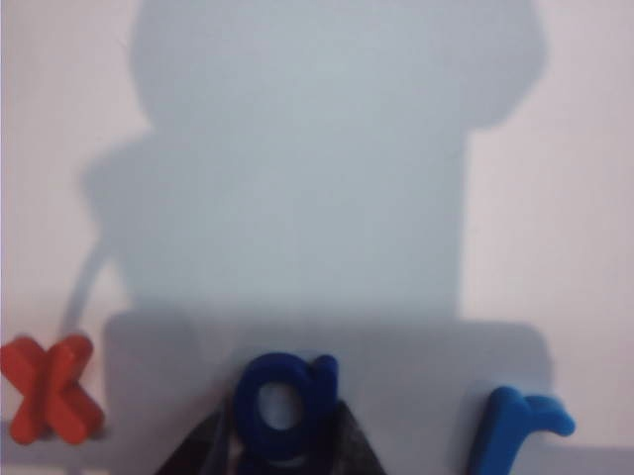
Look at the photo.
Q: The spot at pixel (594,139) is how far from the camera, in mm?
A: 91mm, roughly.
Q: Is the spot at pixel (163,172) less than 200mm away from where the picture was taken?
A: Yes.
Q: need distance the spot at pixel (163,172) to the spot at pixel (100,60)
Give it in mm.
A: They're about 26mm apart.
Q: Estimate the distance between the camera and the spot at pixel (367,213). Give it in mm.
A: Somewhere near 95mm.
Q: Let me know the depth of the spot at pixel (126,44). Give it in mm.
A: Its depth is about 92mm.
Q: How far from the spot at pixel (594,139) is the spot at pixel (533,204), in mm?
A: Just about 17mm.
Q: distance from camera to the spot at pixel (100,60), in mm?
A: Roughly 93mm.
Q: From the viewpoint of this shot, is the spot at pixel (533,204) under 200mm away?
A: Yes.
